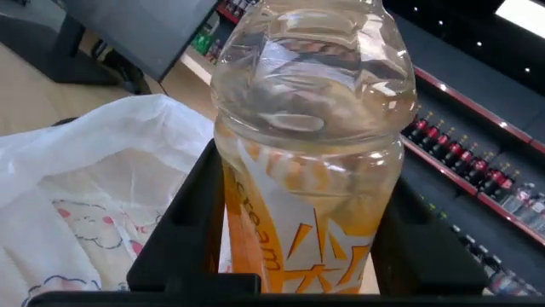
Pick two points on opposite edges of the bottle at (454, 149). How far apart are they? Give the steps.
Actual span: about 19.9 cm
Edge pixels: (445, 164), (464, 135)
Apparent span = sqrt((464 - 445)^2 + (164 - 135)^2) = 35 px
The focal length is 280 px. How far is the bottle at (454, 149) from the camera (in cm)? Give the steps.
Distance = focal length * actual span / apparent span = 280 * 19.9 / 35 = 159.2 cm
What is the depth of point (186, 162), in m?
0.453
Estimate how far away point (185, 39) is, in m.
0.563
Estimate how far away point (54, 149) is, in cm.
30.7
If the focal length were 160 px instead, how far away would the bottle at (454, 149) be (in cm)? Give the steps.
Distance = focal length * actual span / apparent span = 160 * 19.9 / 35 = 91.0 cm
